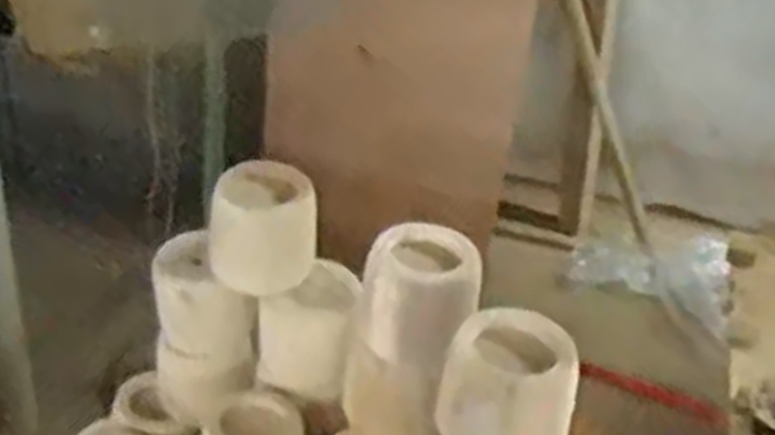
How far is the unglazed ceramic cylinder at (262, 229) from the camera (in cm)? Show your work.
Endpoints: (260, 160), (260, 299)
Real size ≈ 18.2 cm
Apparent size = 299 - 160 = 139 px
Focal length ≈ 1070 px
Distance = focal length · real size / apparent size = 1070 · 18.2 / 139 = 140.1 cm
